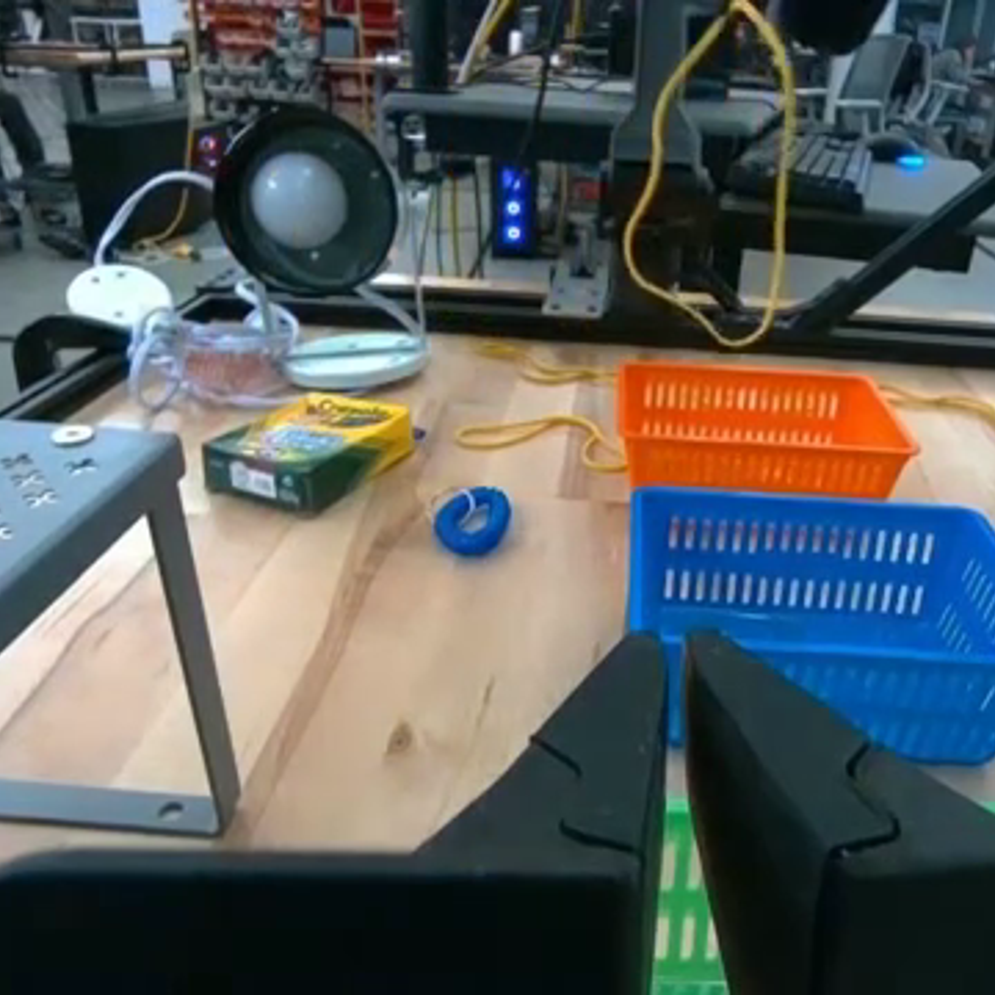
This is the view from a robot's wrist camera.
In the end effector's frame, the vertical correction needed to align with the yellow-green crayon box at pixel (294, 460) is 8 centimeters down.
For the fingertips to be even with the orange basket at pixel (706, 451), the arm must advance 35 centimeters.
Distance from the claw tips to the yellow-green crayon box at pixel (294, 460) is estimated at 39 centimeters.
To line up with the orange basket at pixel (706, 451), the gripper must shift right.
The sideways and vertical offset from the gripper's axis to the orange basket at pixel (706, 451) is 5 centimeters right and 8 centimeters down.
